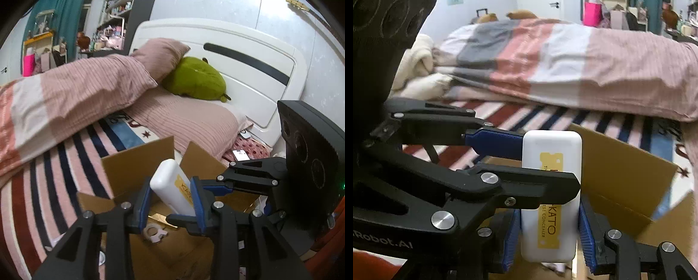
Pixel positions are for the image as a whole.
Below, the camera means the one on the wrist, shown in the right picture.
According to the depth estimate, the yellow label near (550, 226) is 9.6 centimetres from the camera.
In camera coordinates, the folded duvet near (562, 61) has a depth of 51.3 centimetres.
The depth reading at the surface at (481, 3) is 224.1 centimetres.
